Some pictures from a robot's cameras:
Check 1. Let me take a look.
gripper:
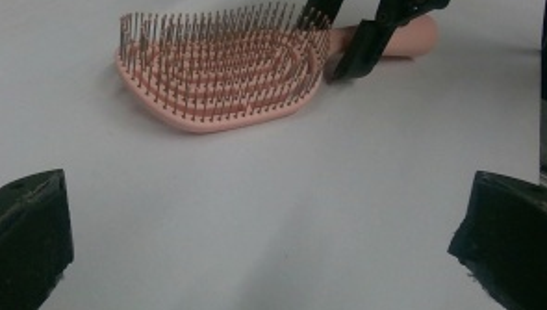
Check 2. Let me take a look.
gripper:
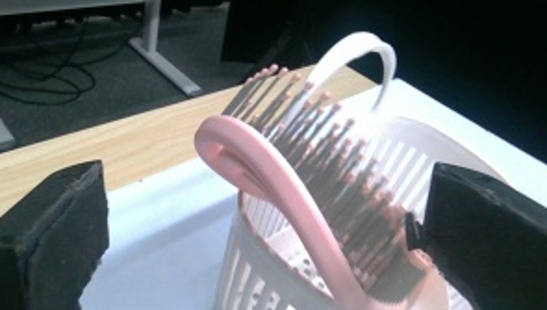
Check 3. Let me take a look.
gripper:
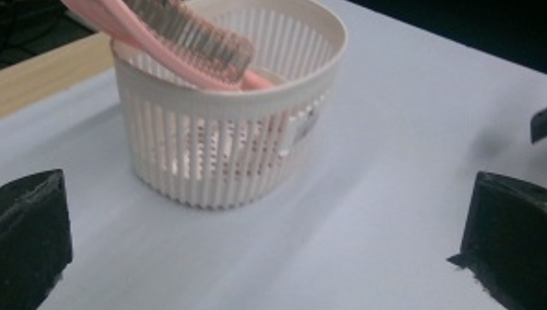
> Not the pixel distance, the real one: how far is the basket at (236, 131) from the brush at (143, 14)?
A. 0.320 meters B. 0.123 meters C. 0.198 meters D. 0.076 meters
D. 0.076 meters
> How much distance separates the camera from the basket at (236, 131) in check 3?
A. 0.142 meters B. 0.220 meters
B. 0.220 meters
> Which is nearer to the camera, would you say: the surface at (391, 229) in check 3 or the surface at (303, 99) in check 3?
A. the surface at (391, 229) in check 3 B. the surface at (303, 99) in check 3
B. the surface at (303, 99) in check 3
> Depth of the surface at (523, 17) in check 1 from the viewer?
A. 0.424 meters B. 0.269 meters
A. 0.424 meters
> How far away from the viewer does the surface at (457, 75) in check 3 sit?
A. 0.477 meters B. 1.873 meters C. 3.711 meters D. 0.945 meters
A. 0.477 meters
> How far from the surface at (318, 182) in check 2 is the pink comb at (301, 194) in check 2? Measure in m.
0.009 meters.
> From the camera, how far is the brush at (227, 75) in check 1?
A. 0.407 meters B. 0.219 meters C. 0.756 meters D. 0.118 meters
B. 0.219 meters
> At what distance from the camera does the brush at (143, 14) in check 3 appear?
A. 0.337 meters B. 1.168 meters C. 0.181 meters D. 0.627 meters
C. 0.181 meters
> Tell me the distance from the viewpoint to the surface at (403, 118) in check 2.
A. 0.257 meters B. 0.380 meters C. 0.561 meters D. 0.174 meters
A. 0.257 meters
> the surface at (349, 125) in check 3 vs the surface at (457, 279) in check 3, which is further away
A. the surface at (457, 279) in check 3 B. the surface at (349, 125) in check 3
B. the surface at (349, 125) in check 3
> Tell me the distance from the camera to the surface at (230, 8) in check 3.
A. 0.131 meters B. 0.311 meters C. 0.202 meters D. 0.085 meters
B. 0.311 meters
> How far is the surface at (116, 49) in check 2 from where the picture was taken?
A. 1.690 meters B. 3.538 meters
A. 1.690 meters
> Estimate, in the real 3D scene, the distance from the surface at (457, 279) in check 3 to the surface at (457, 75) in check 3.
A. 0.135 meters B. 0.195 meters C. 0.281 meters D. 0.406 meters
C. 0.281 meters
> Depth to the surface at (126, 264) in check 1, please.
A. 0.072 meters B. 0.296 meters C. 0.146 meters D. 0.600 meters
C. 0.146 meters
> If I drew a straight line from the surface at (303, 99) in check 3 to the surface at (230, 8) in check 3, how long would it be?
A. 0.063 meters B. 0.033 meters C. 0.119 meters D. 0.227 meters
C. 0.119 meters
